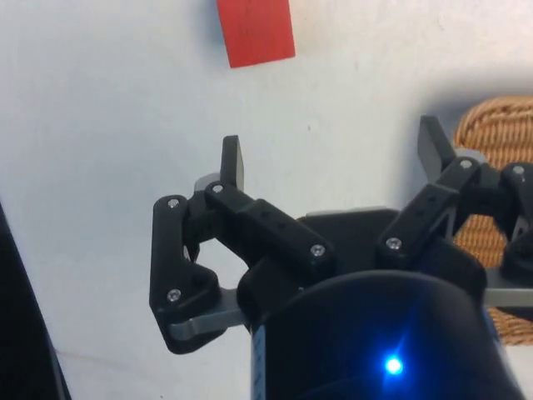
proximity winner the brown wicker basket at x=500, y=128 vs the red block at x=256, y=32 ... red block
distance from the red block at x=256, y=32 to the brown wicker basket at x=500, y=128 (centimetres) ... 24.2
